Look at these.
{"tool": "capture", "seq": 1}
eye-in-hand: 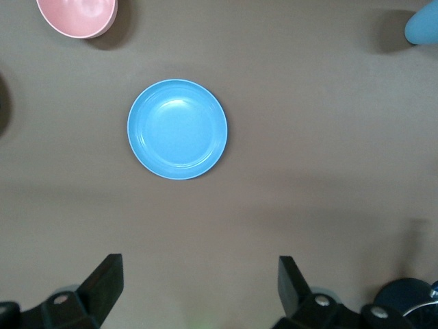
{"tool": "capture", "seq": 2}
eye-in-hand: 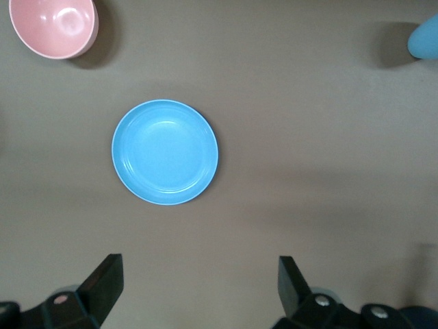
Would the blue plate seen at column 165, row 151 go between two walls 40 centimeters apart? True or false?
true
